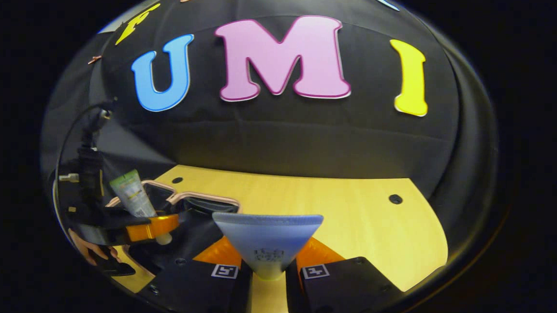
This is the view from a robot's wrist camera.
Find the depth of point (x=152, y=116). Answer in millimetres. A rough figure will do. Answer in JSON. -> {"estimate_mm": 456}
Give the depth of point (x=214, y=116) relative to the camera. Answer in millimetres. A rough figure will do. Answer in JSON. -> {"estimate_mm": 444}
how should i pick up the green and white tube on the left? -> grip it lightly around the middle so you don't squeeze anything out.
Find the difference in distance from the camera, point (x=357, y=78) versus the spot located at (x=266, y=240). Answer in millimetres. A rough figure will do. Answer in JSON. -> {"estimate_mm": 267}
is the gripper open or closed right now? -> looks mostly closed
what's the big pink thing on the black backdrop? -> it's a cutout of the letter m.
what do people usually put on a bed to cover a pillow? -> a pillowcase
